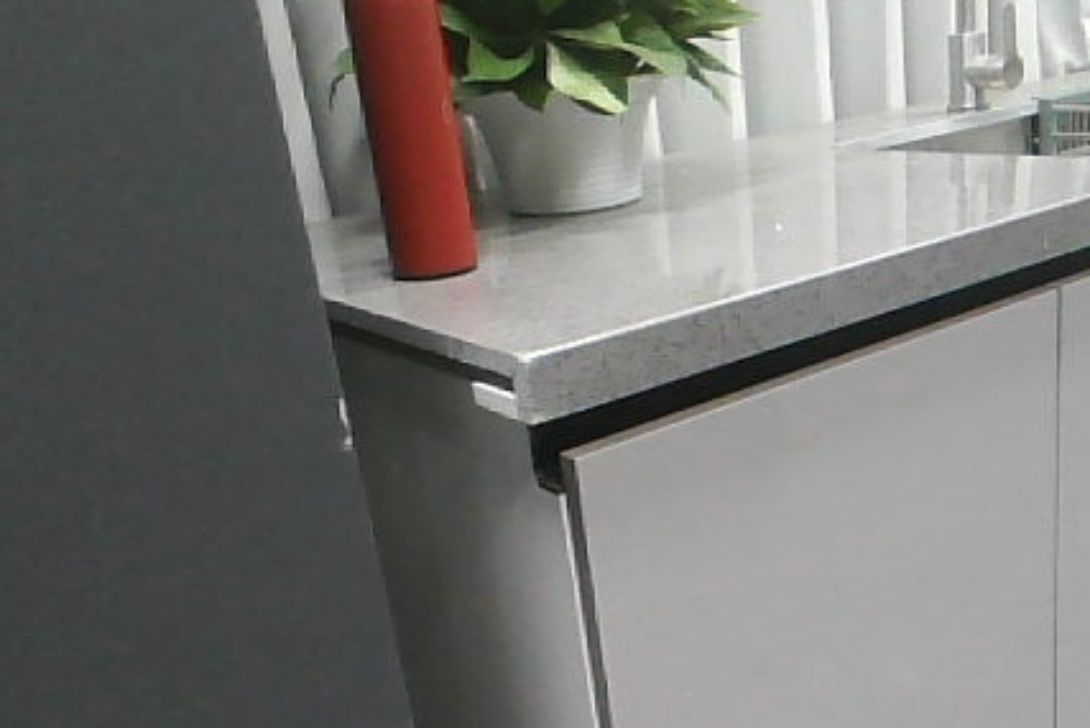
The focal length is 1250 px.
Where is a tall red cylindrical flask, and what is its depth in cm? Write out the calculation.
Location: (402, 67)
Endpoints: (365, 116), (450, 101)
Size in the image = sqrt((450 - 365)^2 + (116 - 101)^2) = 86 px
Physical size: about 6.0 cm
Depth = focal length * physical size / size in the image = 1250 * 6.0 / 86 = 87.2 cm
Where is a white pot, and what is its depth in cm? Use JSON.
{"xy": [565, 162], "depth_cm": 106.0}
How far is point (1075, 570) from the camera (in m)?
1.083
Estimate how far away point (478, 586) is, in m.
0.848
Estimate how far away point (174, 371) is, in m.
0.516
